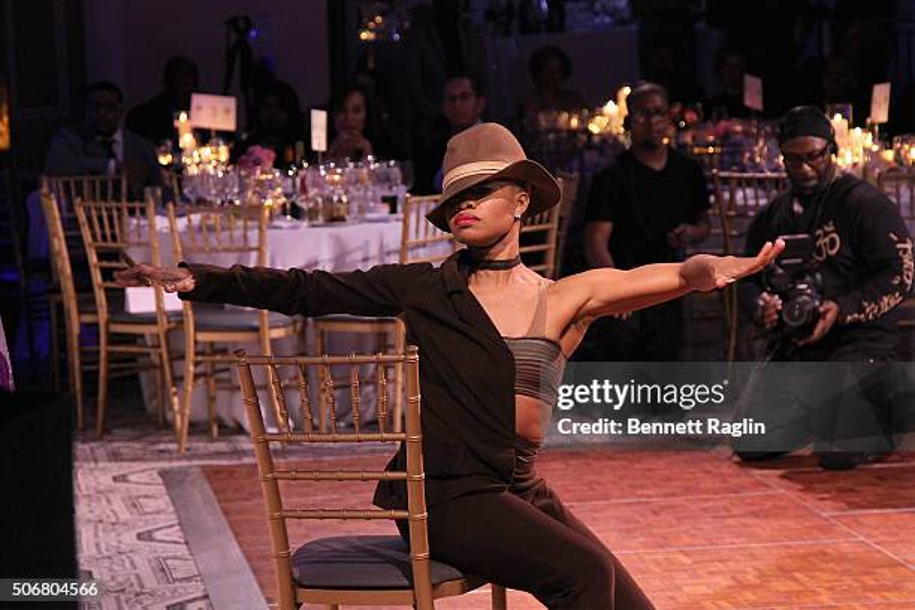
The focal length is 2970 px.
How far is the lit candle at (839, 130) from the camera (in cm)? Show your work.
Edges: (836, 114), (844, 146)
Physical span ~ 14.3 cm
Span in pixels = sqrt((844 - 836)**2 + (146 - 114)**2) = 33 px
Distance = focal length * physical span / span in pixels = 2970 * 14.3 / 33 = 1287.0 cm
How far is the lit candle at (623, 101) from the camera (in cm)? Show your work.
Edges: (629, 86), (623, 117)
Physical span ~ 18.4 cm
Span in pixels = sqrt((629 - 623)**2 + (117 - 86)**2) = 32 px
Distance = focal length * physical span / span in pixels = 2970 * 18.4 / 32 = 1707.7 cm
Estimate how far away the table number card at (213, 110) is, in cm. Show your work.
Edges: (189, 112), (237, 112)
Physical span ~ 24.8 cm
Span in pixels = 237 - 189 = 48 px
Distance = focal length * physical span / span in pixels = 2970 * 24.8 / 48 = 1534.5 cm
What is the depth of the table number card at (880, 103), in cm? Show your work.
Edges: (882, 82), (878, 124)
Physical span ~ 19.5 cm
Span in pixels = sqrt((882 - 878)**2 + (124 - 82)**2) = 42 px
Distance = focal length * physical span / span in pixels = 2970 * 19.5 / 42 = 1378.9 cm
